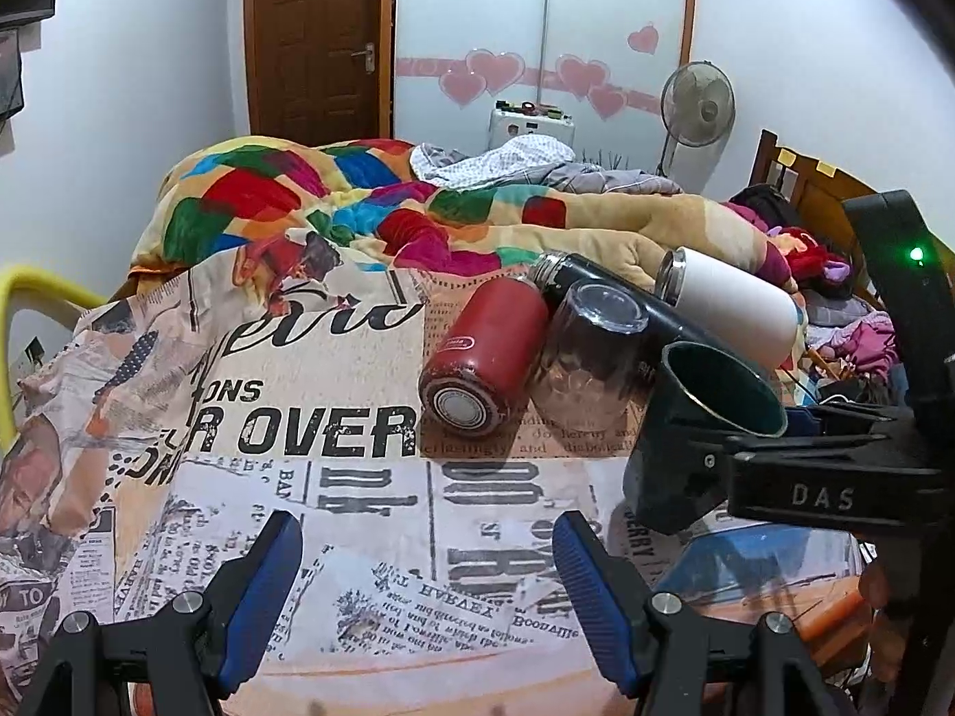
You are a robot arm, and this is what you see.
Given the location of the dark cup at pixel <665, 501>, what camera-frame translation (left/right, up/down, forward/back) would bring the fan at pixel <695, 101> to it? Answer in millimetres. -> Left: 988 millimeters, down: 1306 millimeters, back: 938 millimeters
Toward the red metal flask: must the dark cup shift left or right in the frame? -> Left
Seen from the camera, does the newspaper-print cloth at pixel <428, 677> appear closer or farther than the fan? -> Closer
